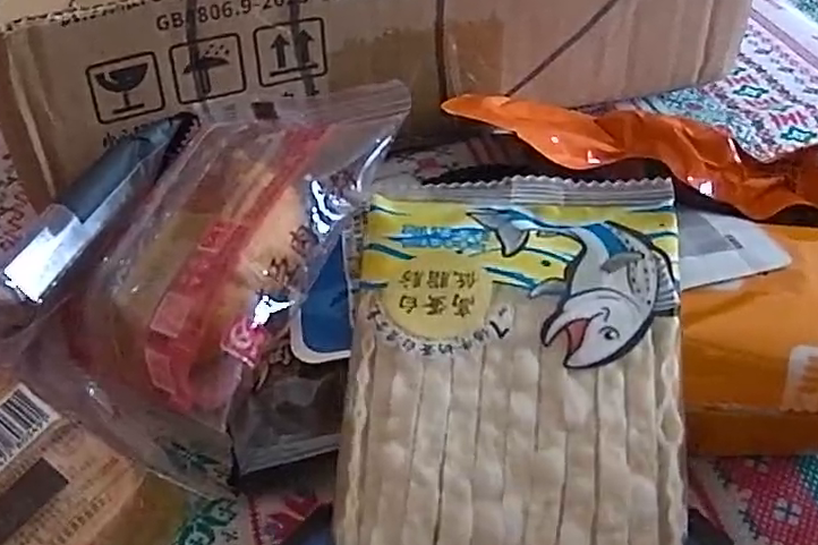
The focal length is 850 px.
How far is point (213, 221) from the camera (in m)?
0.18
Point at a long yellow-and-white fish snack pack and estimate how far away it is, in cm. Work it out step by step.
Position in the image: (510, 462)
Opposite edges: (339, 477), (682, 473)
Apparent size = √((682 - 339)² + (477 - 473)²) = 343 px
True size ≈ 5.7 cm
Depth = focal length × true size / apparent size = 850 × 5.7 / 343 = 14.1 cm
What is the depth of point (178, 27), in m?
0.21
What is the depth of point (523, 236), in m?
0.17
